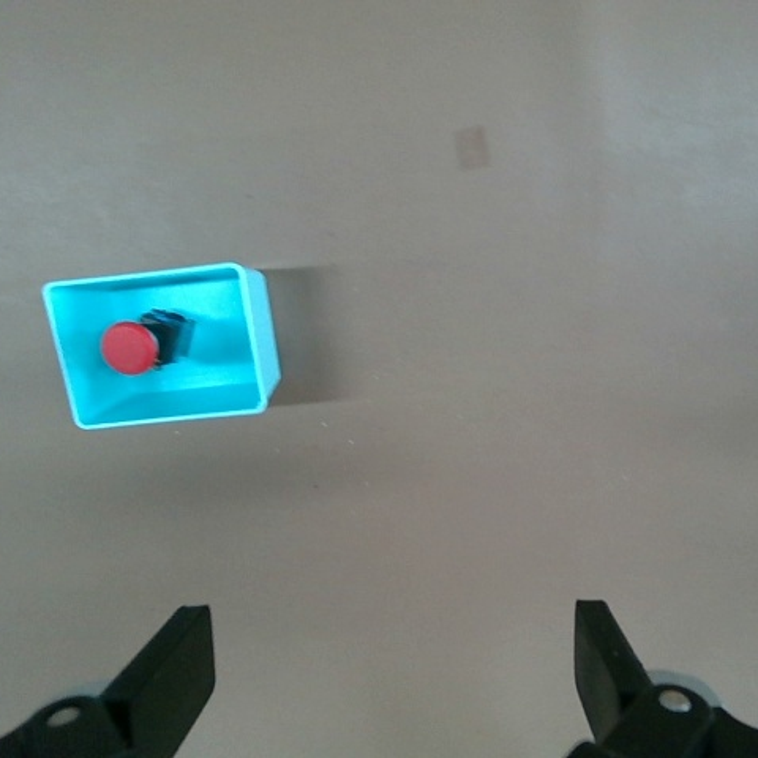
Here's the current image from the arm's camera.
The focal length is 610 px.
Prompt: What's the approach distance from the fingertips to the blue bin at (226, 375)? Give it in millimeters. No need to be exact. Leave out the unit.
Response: 350

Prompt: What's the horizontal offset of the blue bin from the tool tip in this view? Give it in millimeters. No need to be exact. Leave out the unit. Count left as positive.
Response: +165

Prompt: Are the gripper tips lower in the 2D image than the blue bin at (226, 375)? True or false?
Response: True

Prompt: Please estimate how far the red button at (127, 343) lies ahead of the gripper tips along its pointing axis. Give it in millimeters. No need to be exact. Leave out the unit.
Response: 267

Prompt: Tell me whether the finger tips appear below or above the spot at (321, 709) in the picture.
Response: Above

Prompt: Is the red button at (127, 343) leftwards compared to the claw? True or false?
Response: True

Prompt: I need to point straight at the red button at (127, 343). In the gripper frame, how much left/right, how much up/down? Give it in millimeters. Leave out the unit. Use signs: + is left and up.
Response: +206, +69

